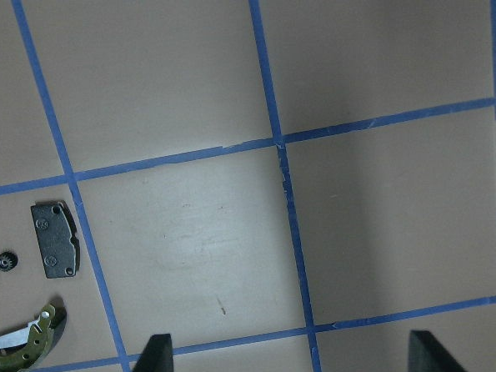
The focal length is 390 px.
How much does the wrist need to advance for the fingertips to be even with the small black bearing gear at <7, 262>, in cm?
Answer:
It's 29.1 centimetres.
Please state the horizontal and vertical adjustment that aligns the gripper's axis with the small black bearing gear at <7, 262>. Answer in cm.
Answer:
It's 31.2 centimetres left and 4.8 centimetres down in the gripper's frame.
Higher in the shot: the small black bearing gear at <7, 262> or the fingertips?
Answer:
The small black bearing gear at <7, 262> is higher in the shot.
